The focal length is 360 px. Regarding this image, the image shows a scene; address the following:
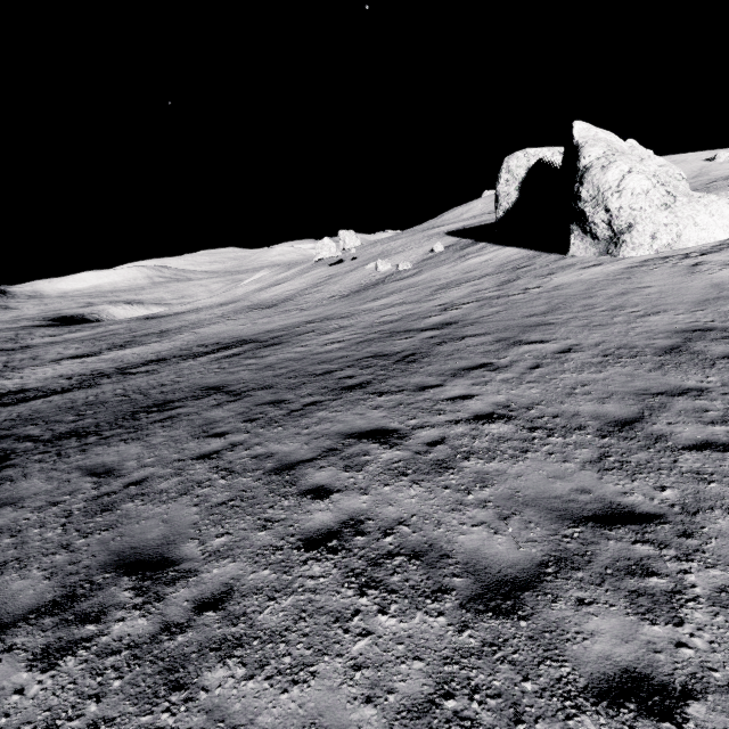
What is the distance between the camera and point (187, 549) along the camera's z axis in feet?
16.1

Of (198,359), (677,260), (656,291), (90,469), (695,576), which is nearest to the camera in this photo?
(695,576)

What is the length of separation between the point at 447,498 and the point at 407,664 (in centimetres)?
227

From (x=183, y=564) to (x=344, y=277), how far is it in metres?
46.5

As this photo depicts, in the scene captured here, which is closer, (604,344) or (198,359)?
(604,344)

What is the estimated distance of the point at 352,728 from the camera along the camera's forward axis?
8.99ft

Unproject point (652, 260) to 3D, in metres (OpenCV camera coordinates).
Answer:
(13.33, -4.83, 16.89)

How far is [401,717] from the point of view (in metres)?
2.76

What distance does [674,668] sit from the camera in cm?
281

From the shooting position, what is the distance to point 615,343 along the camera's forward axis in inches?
379

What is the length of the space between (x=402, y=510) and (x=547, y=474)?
85.5 inches

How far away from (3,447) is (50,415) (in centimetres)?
358

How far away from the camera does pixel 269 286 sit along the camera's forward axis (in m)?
68.3

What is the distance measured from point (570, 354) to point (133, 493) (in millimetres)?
10305

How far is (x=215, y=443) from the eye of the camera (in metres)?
8.26

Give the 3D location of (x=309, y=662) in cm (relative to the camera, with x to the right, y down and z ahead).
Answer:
(-49, 266, 325)

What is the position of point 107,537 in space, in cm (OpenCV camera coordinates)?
(-387, 260, 549)

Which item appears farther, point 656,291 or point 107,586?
point 656,291

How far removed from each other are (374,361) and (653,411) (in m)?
7.69

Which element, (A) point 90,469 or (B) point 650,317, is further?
(B) point 650,317

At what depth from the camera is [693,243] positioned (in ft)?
56.6

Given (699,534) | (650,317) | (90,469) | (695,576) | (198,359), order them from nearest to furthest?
(695,576) → (699,534) → (90,469) → (650,317) → (198,359)

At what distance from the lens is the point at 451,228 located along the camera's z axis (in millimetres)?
60875
